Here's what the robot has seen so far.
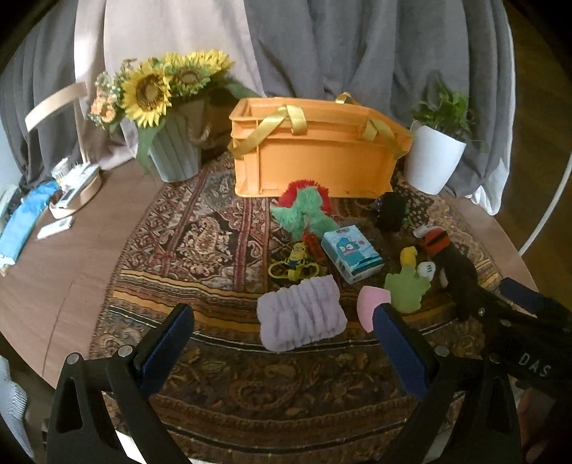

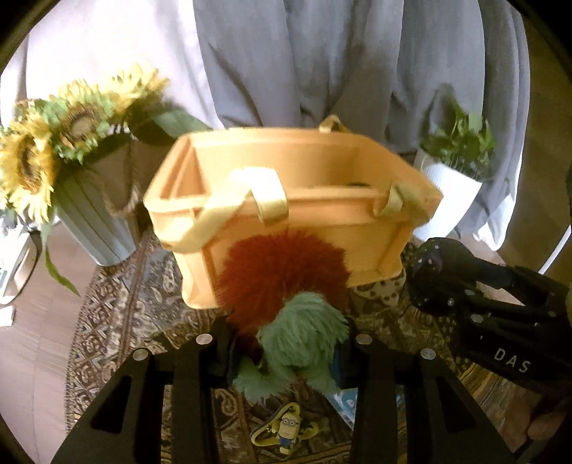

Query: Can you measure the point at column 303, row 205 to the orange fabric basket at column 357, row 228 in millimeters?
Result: About 70 mm
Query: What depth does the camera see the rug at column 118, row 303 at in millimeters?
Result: About 217 mm
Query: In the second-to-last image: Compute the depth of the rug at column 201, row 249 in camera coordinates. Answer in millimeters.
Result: About 284 mm
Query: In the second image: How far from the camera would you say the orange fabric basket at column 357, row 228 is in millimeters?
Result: About 205 mm
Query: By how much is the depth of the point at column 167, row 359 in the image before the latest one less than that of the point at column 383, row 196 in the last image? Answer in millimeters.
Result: 94 mm
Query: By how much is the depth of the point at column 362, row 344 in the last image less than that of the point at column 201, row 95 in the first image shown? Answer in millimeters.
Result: 248 mm
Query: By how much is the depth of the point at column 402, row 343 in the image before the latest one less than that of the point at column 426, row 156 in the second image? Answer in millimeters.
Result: 204 mm
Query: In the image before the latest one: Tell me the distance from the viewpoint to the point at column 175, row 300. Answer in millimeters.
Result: About 229 mm
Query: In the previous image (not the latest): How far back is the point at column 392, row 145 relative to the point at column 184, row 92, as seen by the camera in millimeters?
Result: About 49 mm
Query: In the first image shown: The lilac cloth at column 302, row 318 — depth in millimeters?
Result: About 183 mm
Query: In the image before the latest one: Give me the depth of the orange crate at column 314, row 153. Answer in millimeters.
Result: About 316 mm
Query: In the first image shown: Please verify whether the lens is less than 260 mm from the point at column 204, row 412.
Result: Yes
